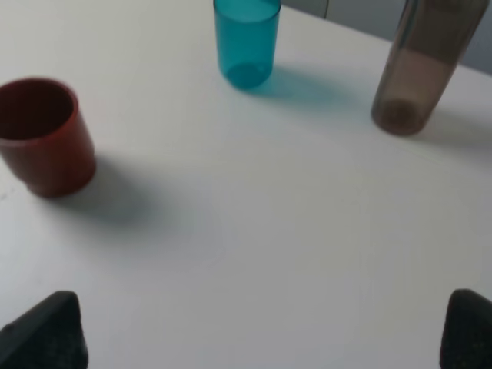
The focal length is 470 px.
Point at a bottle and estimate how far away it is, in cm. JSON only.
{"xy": [412, 98], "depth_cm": 46.0}
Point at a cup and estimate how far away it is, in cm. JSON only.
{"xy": [47, 147], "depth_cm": 36.9}
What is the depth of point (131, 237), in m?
0.418
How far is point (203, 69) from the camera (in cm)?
55.5
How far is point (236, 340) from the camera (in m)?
0.372
